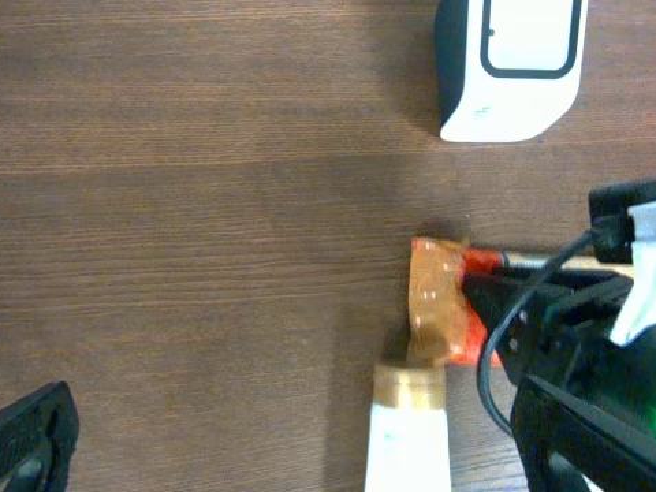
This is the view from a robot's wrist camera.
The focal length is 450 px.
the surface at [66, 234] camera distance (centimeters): 31
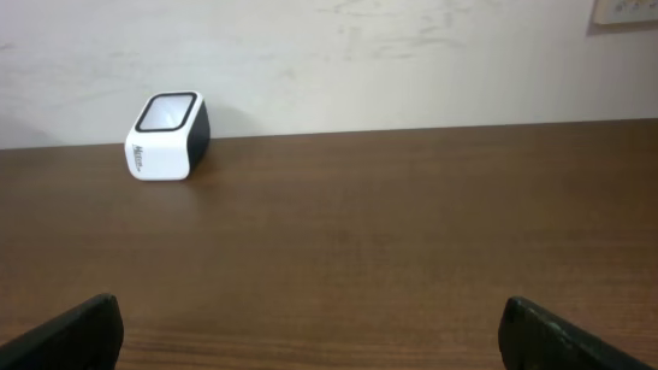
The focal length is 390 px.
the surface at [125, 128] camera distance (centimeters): 65
